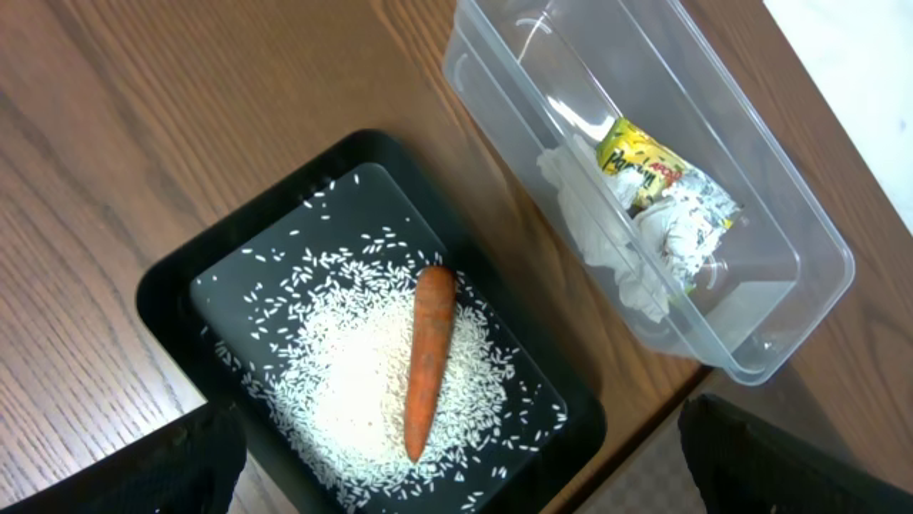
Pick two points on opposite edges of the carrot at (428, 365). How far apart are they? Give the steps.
True size ≈ 12.7 cm
Endpoints: (421, 453), (437, 266)
Size in the image = √((437 - 421)² + (453 - 266)²) = 188 px
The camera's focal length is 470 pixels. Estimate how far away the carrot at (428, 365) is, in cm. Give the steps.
Distance = focal length · true size / size in the image = 470 · 12.7 / 188 = 31.8 cm
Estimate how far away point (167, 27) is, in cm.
31.8
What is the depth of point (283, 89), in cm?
33.2
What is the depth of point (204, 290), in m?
0.30
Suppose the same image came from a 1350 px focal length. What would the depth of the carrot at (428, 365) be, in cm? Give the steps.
Distance = focal length · true size / size in the image = 1350 · 12.7 / 188 = 91.2 cm
